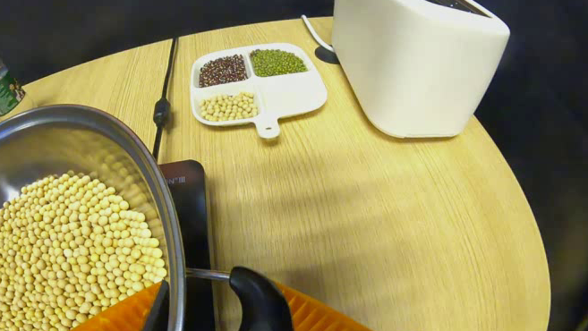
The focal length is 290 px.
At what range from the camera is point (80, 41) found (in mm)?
373

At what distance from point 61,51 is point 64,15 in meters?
0.086

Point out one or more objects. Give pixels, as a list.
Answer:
- black induction cooktop [193,253]
- wooden table [398,219]

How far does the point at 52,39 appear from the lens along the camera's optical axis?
0.335 meters

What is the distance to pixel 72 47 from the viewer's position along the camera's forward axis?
1.222 ft

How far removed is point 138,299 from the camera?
0.334 feet

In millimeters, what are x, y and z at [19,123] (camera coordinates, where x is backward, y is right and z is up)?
(-128, -186, 34)

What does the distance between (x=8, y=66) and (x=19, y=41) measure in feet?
0.231

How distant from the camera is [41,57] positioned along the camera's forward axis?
348 mm

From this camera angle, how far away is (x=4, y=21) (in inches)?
9.54

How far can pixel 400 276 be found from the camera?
208 millimetres

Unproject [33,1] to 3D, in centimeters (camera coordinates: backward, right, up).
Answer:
(-25.2, -40.8, 33.3)

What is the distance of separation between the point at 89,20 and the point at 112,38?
66mm

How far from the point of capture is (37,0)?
0.255m
